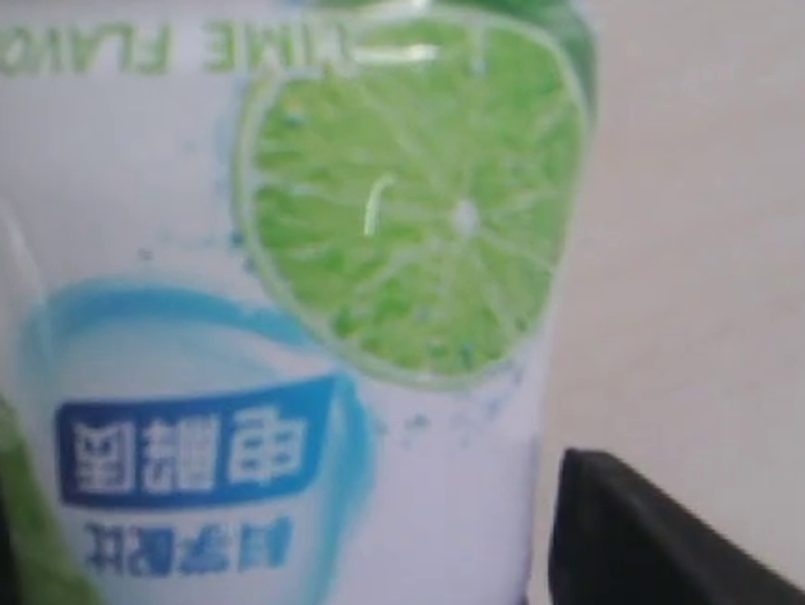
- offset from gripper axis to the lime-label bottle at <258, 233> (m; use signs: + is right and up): -0.004, +0.050
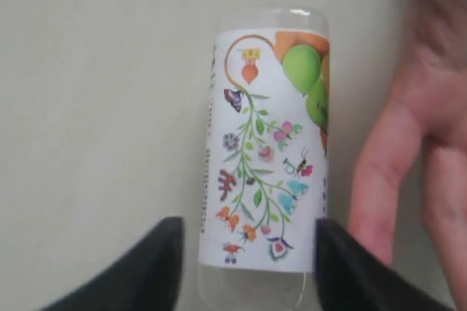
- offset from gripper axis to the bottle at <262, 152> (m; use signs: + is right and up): +0.005, +0.003
